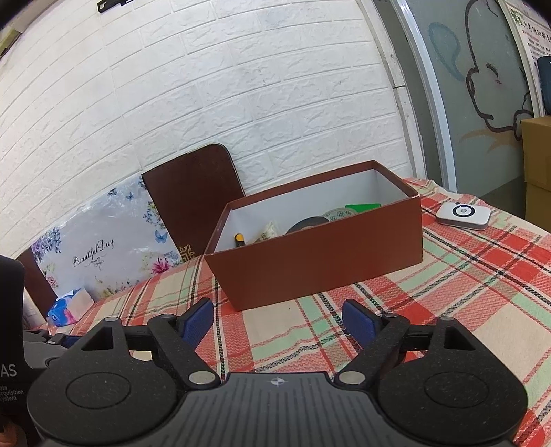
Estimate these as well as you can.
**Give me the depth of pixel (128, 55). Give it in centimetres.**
42 centimetres.

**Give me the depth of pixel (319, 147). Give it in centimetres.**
59 centimetres.

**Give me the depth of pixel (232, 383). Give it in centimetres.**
5 centimetres.

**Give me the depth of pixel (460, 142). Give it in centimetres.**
62 centimetres.

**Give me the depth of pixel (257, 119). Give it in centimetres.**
55 centimetres.

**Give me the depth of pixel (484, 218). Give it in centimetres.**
30 centimetres.

